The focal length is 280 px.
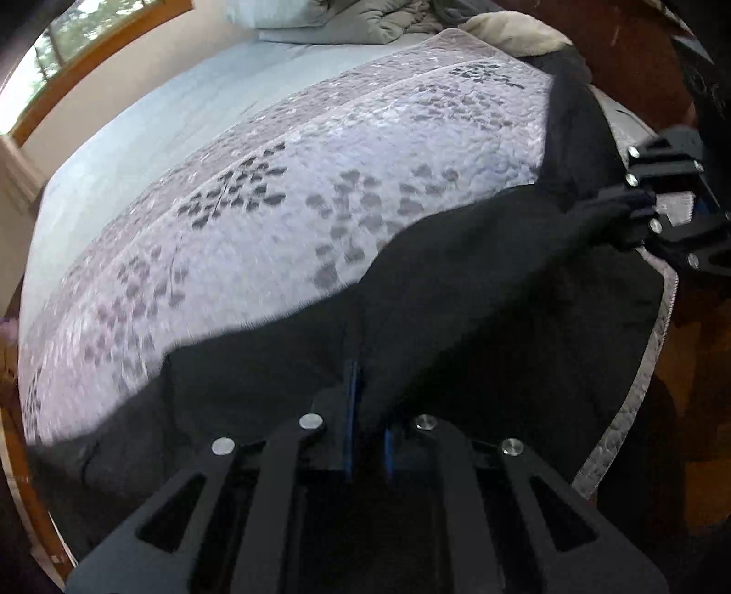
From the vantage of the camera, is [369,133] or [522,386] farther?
[369,133]

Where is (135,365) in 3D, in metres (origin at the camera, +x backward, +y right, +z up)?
(-0.220, -0.244, -0.071)

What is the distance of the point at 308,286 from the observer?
0.253m

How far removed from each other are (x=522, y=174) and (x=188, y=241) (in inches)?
17.28

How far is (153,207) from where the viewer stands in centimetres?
33.6

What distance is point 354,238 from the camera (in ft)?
0.901

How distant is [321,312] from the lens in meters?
0.221

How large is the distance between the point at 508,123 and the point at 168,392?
0.591 m

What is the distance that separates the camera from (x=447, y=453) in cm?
6.4

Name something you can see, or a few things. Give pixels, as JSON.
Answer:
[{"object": "black soft-fabric pants", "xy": [480, 292]}]

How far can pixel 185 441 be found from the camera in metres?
0.166

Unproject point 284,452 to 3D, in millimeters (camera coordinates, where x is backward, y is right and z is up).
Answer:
(-66, -22, -42)

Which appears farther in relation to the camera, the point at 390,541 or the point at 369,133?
the point at 369,133

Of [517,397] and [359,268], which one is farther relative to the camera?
[359,268]

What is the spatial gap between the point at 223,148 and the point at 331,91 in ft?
0.775

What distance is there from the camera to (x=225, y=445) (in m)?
0.067

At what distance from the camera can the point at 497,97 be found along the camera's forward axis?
42.3 centimetres

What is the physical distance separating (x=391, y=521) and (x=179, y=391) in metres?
0.186
